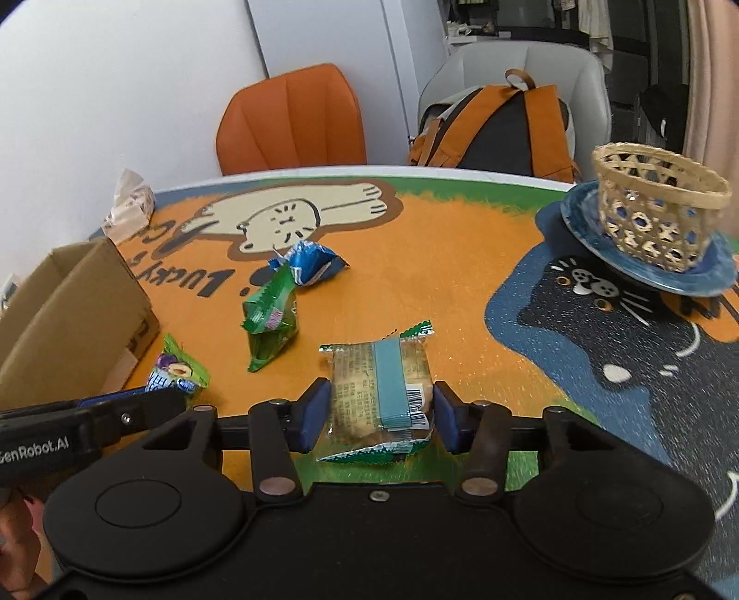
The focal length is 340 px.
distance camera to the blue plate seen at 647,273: 16.6 cm
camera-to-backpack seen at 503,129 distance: 55.5 cm
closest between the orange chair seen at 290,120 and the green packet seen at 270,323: the green packet
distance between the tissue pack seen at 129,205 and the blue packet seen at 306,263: 46.7 cm
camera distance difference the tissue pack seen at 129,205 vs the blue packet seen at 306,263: 22.3 cm
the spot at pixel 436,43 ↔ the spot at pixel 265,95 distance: 62.9 cm
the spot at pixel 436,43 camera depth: 96.1 cm
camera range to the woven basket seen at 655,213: 15.7 cm
